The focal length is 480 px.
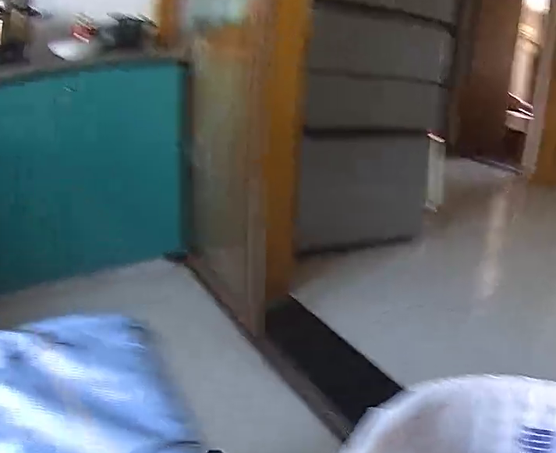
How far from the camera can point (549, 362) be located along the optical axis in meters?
1.22

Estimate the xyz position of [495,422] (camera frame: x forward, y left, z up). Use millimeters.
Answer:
(355, -184, -165)

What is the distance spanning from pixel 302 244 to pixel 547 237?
1466 mm

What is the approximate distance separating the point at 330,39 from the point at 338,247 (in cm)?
84.7

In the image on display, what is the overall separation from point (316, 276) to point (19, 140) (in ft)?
3.90

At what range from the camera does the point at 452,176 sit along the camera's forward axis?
3679mm

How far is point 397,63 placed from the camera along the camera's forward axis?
1.81 metres

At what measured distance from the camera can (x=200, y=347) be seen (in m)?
1.30

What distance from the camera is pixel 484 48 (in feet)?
14.36

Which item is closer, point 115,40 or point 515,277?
point 115,40

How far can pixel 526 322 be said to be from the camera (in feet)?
4.76

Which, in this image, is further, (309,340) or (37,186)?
(37,186)

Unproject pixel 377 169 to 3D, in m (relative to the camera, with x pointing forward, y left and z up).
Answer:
(1.925, -0.393, 0.236)

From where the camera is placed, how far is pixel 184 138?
5.673 feet

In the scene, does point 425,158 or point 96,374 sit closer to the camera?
point 96,374

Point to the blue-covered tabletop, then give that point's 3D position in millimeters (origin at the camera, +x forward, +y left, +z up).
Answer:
(43, 392), at (322, 187, -112)

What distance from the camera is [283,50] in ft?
4.16

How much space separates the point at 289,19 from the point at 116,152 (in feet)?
2.45
